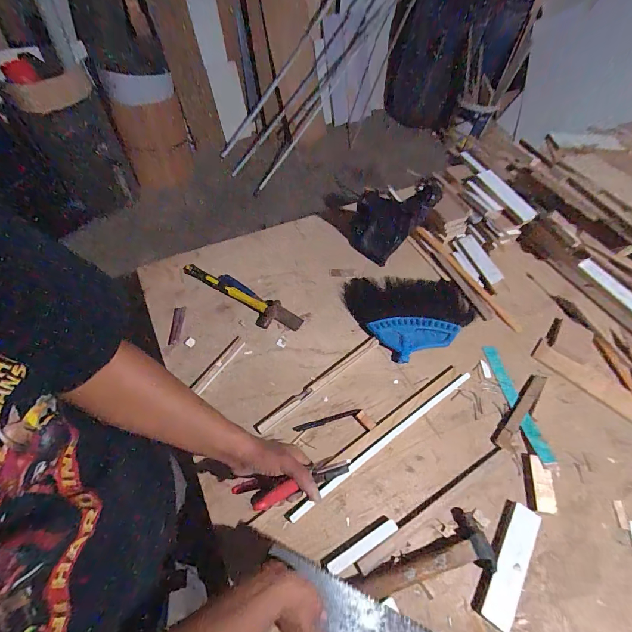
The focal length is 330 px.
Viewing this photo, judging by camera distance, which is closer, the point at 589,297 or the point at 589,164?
the point at 589,297

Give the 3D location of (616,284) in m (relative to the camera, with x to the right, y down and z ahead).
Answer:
(0.800, -0.085, 0.884)

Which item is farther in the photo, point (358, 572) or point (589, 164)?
point (589, 164)

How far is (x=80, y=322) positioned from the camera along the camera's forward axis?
401 millimetres

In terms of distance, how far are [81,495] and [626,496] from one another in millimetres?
920

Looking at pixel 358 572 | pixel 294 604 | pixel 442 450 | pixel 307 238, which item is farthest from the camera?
pixel 307 238

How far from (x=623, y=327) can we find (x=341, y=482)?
81.7 cm

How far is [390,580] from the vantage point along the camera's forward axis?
55.3cm

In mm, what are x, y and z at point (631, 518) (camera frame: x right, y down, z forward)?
(604, 388, 636)

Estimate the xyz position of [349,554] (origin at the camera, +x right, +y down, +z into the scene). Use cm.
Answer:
(5.8, 41.9, 58.2)

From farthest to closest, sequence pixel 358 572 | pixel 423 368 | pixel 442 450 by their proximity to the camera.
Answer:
pixel 423 368 → pixel 442 450 → pixel 358 572

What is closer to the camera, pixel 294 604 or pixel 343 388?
pixel 294 604

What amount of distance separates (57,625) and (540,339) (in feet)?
3.194

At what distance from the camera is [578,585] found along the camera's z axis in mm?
581

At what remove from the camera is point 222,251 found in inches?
36.45

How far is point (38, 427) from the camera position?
266mm

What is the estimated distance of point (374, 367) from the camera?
78.3cm

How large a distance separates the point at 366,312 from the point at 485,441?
38.7 cm

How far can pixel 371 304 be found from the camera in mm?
869

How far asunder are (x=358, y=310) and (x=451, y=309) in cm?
24.3

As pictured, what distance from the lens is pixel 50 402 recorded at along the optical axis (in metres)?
0.276

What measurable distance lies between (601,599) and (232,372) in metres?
0.792

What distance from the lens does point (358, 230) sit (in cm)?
94.3
